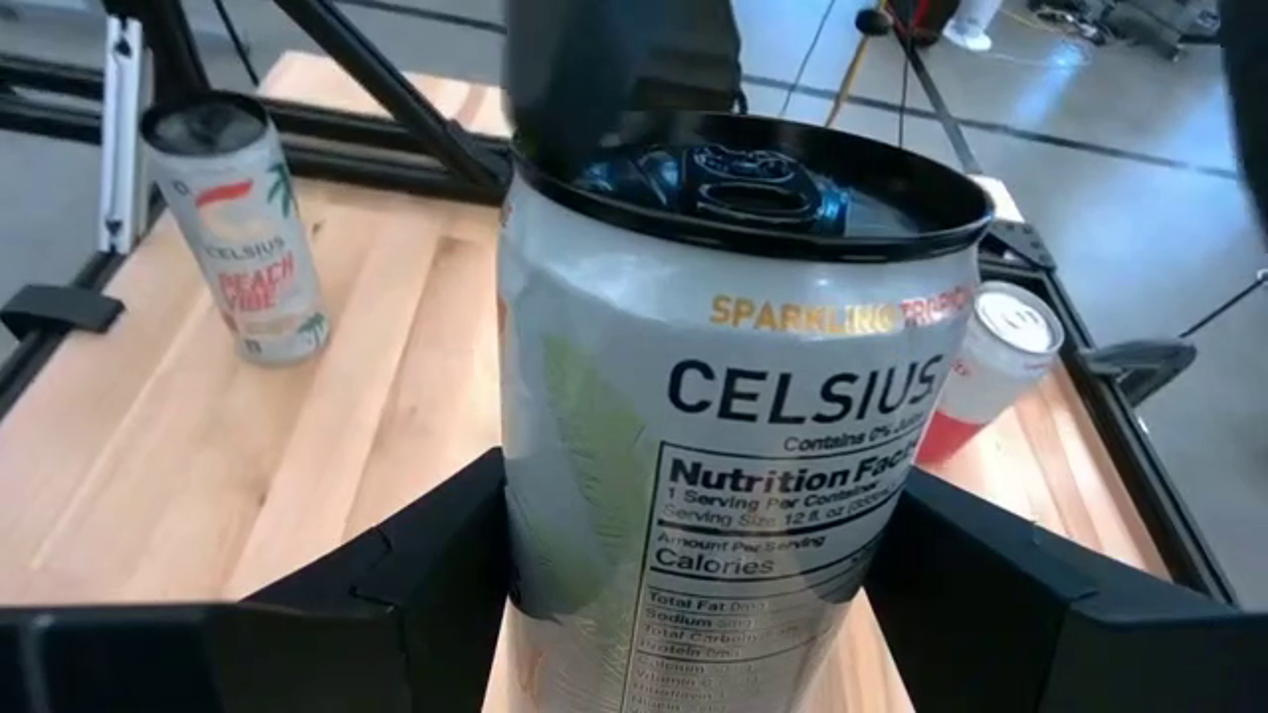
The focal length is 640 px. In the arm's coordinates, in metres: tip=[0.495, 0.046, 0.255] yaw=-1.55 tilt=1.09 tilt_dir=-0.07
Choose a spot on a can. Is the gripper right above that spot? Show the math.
Can: pixel (222, 175)
Spot straight below the gripper: (690, 469)
Gap right in the image ≈ -0.185 m
Gap up in the image ≈ 0.201 m
Image right, in the arm's axes = (cos(yaw), sin(yaw)) = (cos(-1.55), sin(-1.55)) = (0.021, -1.000)
Image up, in the arm's axes = (-sin(yaw), cos(yaw)) = (1.000, 0.021)
Move = gap right × image right + gap up × image up = -0.185 × (0.021, -1.000) + 0.201 × (1.000, 0.021) = (0.197, 0.189) m
New position = tip + move = (0.495, 0.046) + (0.197, 0.189) = (0.692, 0.235) m
Length of the move = √(0.197² + 0.189²) = 0.273 m
Lined up (within 0.02 m)? 0.273 ≥ 0.02, so no
